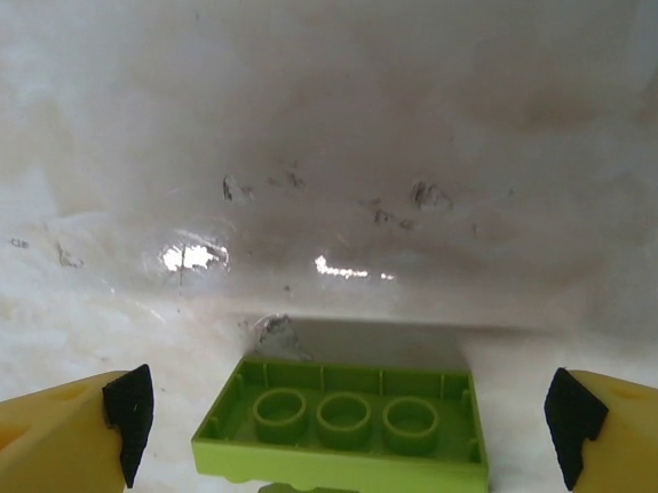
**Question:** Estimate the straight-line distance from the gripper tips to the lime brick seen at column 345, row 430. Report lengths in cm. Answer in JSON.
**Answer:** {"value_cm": 1.3}

